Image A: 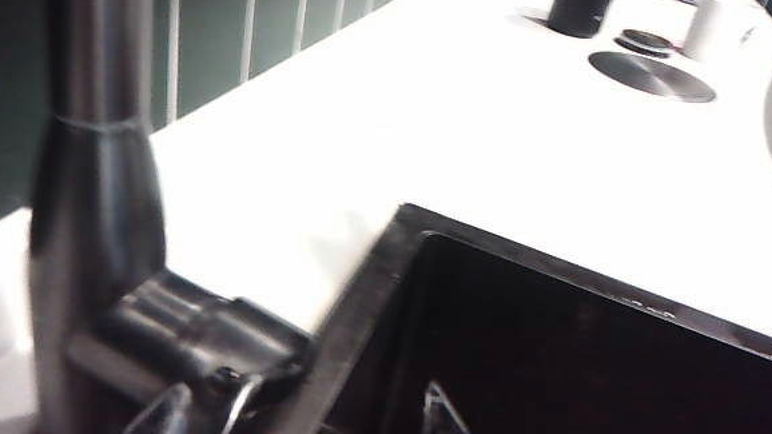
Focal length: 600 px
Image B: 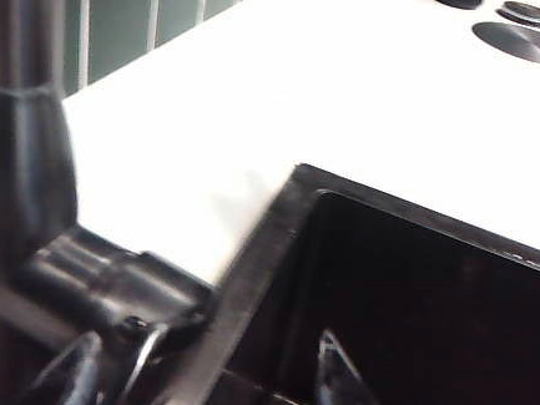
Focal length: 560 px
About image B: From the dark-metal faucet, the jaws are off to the right as seen in the photo.
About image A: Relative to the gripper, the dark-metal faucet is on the left.
